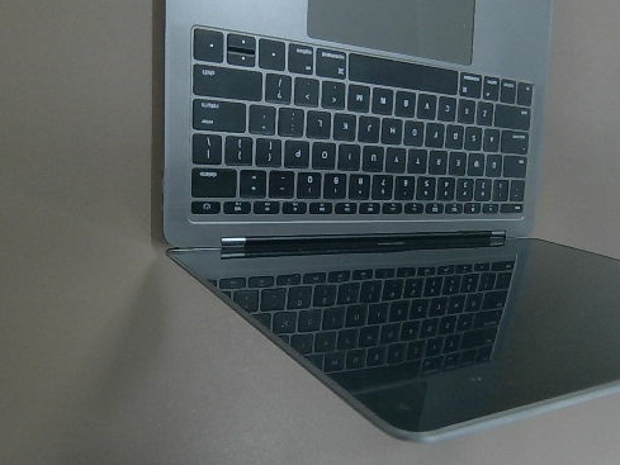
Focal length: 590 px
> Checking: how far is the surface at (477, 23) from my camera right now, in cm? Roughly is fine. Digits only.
42
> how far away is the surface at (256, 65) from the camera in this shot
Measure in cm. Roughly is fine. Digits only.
34
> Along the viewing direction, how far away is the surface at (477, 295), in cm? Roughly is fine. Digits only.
29
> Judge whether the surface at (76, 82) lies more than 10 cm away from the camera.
yes
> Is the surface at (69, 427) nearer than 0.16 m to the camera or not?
no
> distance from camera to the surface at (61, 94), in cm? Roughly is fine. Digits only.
29
